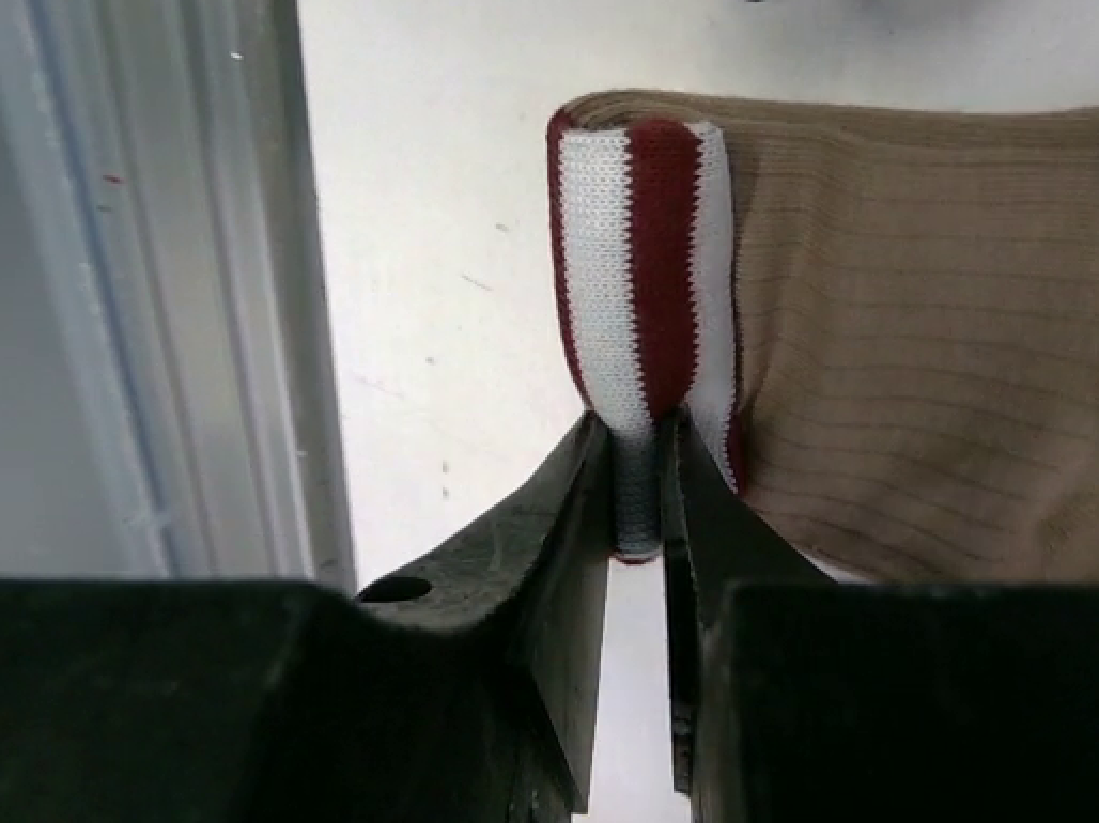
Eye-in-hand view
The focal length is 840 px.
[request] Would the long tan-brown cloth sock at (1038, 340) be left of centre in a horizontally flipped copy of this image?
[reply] yes
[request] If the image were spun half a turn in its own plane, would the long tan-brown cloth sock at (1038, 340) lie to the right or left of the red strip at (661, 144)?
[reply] left
